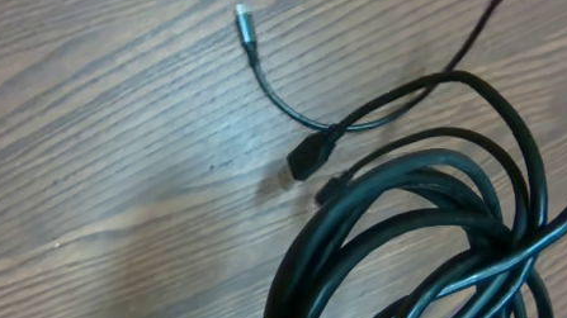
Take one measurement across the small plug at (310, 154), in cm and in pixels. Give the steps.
True span ≈ 4.1 cm
Edge pixels: (292, 173), (330, 134)
Apparent span = √((330 - 292)² + (173 - 134)²) = 54 px
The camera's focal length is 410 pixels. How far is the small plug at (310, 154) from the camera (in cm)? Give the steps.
Depth = focal length · true span / apparent span = 410 · 4.1 / 54 = 31.1 cm
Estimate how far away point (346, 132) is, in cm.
31.1
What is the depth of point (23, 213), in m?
0.270
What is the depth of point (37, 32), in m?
0.268
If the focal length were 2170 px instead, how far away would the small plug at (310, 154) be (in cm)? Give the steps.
Depth = focal length · true span / apparent span = 2170 · 4.1 / 54 = 164.8 cm
